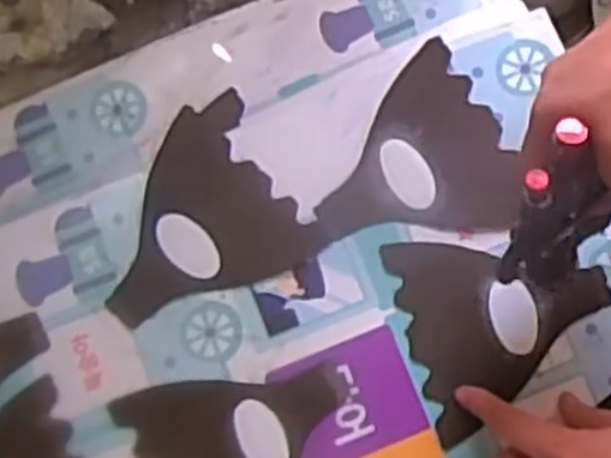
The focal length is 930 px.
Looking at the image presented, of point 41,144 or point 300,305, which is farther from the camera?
point 41,144

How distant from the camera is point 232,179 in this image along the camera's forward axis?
0.61 meters

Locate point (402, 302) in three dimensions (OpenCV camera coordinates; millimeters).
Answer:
(62, 47, 588)

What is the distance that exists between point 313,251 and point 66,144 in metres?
0.19

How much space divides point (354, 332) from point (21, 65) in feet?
0.97

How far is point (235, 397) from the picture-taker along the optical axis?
0.58 meters

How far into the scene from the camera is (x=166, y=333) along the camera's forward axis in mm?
599

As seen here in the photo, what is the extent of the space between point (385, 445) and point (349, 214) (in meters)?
0.15

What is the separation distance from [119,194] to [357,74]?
0.17 metres

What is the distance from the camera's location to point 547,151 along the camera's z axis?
1.416 ft

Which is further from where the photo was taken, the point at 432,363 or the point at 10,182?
the point at 10,182

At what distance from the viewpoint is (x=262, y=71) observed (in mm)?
647

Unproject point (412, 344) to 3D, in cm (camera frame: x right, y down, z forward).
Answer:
(6.8, 7.3, 58.4)

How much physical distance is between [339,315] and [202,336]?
0.09 meters

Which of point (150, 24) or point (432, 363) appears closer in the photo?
point (432, 363)

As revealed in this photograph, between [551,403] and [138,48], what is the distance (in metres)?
0.36

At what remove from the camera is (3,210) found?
0.65 meters

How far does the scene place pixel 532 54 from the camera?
1.968 feet

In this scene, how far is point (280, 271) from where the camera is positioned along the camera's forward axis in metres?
0.60

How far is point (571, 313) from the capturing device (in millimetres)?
570

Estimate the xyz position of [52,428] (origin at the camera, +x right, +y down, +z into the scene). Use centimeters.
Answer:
(-15.4, 12.3, 59.0)
